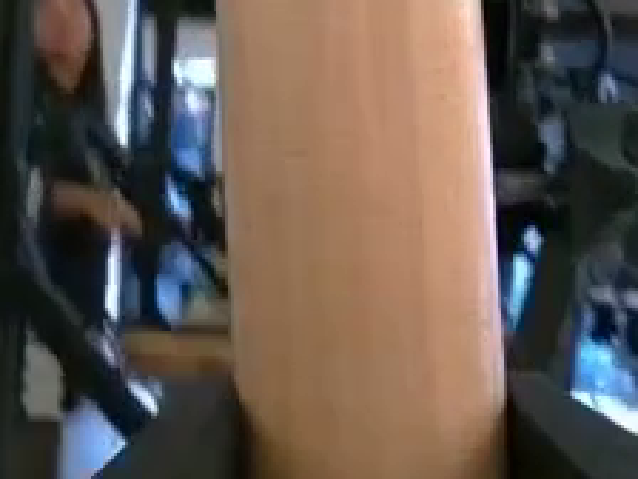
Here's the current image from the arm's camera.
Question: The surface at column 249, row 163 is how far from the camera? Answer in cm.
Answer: The surface at column 249, row 163 is at a depth of 10.1 cm.

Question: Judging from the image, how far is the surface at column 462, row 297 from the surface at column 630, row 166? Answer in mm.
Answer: The 3D distance between the surface at column 462, row 297 and the surface at column 630, row 166 comes to 257 mm.

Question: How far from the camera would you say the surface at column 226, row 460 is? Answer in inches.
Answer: The range from the camera to the surface at column 226, row 460 is 3.3 in.

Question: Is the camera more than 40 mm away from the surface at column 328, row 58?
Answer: Yes.

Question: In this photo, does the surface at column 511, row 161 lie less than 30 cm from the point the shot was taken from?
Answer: No.

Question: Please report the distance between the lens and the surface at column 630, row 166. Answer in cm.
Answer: In camera coordinates, the surface at column 630, row 166 has a depth of 33.4 cm.

